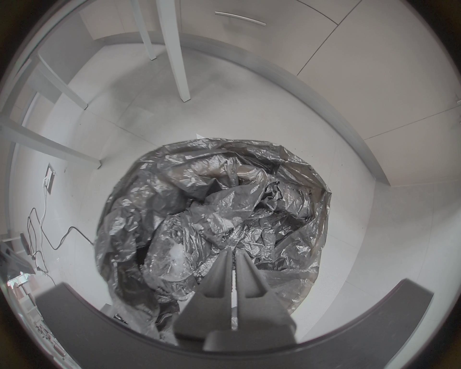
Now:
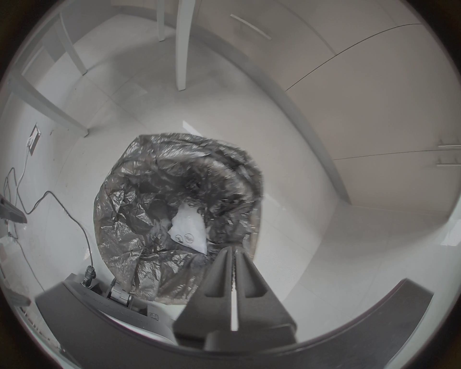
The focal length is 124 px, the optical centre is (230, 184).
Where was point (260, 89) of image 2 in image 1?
[268, 81]
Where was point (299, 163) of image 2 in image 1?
[329, 152]
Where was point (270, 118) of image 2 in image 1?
[287, 109]
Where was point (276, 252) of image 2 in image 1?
[322, 255]
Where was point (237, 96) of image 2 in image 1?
[246, 94]
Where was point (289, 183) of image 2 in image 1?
[324, 176]
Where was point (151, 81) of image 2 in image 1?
[153, 100]
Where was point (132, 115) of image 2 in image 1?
[141, 138]
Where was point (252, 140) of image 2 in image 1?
[275, 137]
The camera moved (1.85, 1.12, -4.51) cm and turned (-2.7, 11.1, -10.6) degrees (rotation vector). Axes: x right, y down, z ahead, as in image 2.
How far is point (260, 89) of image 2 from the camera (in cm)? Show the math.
Match in image 1: (268, 81)
Lens distortion: too large to triangulate
Depth by eye ≈ 46.1 cm
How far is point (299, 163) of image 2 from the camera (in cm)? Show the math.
Match in image 1: (329, 152)
Lens distortion: too large to triangulate
Depth by eye ≈ 54.2 cm
